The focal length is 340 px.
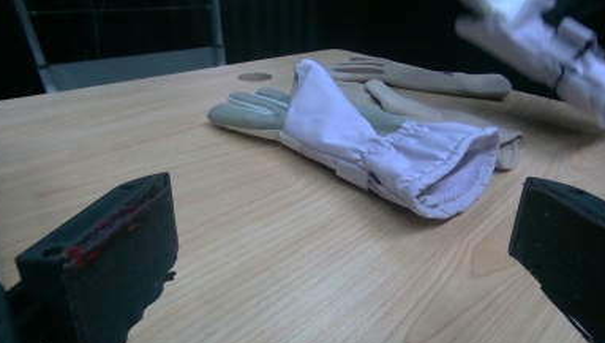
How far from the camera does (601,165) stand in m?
0.283

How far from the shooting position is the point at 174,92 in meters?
0.431

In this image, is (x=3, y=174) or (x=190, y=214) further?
(x=3, y=174)

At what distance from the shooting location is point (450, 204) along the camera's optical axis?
21.4cm

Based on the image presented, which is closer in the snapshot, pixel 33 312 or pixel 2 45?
pixel 33 312

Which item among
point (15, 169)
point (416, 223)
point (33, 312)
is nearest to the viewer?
point (33, 312)

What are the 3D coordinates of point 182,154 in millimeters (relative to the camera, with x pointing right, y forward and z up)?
(-100, 289, 14)

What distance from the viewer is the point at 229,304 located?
159 mm

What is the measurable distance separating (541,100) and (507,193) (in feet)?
0.871

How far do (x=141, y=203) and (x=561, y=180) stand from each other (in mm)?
298

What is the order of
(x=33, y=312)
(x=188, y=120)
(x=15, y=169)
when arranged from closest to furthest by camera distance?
(x=33, y=312) < (x=15, y=169) < (x=188, y=120)

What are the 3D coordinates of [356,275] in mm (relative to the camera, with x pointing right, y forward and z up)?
(28, 174, -53)

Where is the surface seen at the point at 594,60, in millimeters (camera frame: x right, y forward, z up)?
(250, 286, 95)

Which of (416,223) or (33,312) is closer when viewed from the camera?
(33,312)

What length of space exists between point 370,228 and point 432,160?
0.191ft

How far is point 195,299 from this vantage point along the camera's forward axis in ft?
0.528

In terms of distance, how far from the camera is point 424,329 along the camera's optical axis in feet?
0.485

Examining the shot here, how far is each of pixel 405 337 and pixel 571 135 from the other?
0.316 metres

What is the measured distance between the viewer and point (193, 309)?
156mm

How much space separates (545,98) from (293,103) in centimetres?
35.6

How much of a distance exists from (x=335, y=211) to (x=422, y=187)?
5.7 centimetres

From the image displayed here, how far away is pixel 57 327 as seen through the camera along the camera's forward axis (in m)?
0.059

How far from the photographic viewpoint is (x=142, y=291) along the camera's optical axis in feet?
0.252
